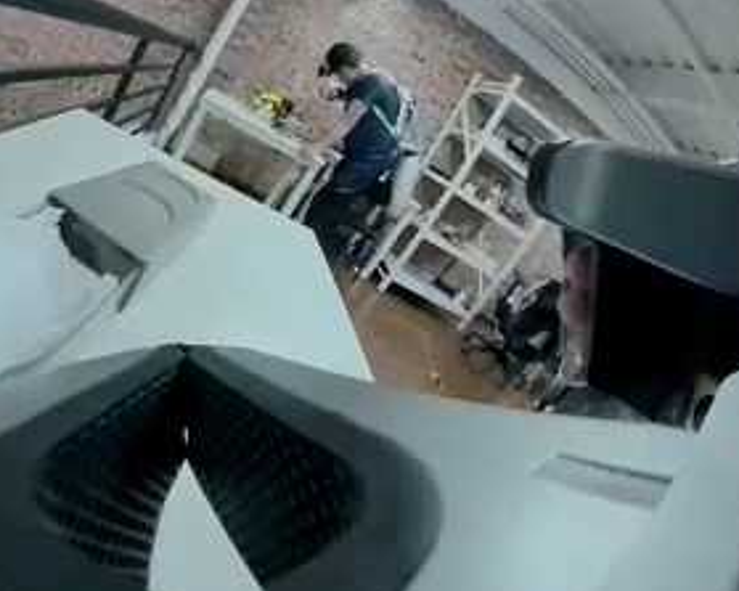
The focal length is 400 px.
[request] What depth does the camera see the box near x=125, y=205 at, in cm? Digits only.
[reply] 34.1
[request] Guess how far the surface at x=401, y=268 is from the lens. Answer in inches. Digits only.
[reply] 144.6
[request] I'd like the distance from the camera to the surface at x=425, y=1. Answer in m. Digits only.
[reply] 2.873
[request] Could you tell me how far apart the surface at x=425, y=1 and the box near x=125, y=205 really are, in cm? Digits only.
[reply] 345.8
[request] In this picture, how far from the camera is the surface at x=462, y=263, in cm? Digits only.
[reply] 417.1
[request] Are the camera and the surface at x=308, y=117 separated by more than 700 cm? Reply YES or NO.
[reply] NO
